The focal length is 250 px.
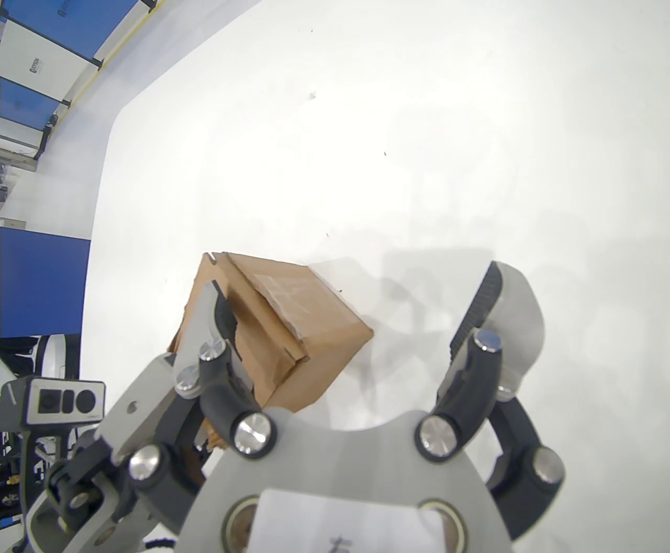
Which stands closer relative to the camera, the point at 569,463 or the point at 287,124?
the point at 569,463

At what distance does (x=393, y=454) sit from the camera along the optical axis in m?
0.055

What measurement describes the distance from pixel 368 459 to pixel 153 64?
127.16 inches

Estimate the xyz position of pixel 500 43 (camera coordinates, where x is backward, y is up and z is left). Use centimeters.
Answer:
(-16.2, 15.3, -10.6)

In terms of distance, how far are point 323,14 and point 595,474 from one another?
1.339 ft

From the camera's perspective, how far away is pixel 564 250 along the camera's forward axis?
135 mm

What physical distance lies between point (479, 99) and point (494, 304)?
0.502ft

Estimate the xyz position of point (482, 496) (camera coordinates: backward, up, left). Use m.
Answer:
(-0.050, -0.047, -0.029)

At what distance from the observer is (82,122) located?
9.244 ft

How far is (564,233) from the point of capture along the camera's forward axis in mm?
136

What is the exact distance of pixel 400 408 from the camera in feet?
0.537

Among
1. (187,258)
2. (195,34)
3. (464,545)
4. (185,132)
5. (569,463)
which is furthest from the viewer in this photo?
(195,34)

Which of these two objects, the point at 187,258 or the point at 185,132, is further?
the point at 185,132

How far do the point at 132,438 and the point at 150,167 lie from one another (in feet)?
1.335

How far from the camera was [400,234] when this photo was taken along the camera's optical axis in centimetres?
17.8

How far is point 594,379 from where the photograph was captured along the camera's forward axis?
12.2cm

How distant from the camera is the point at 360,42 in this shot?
0.707 feet
